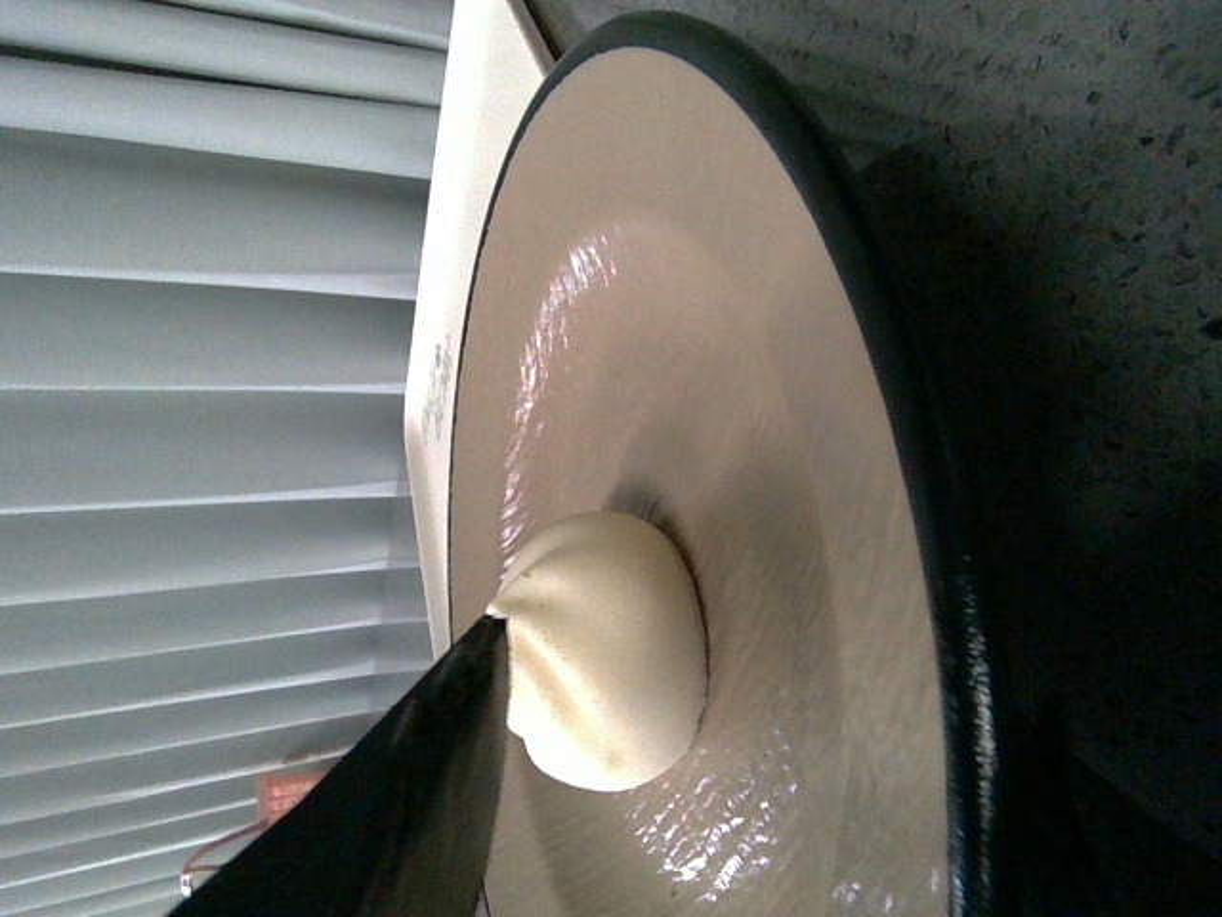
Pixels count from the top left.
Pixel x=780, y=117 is 5cm above the work surface.
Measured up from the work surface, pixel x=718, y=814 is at 3cm.
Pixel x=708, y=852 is 3cm above the work surface.
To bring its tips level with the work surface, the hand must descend 5cm.
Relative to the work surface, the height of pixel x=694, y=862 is 3cm.
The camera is 10cm above the work surface.
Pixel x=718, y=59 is 5cm above the work surface.
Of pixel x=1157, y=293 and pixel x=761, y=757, pixel x=761, y=757 is higher.
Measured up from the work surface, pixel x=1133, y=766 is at 0cm.
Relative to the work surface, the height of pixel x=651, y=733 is 4cm.
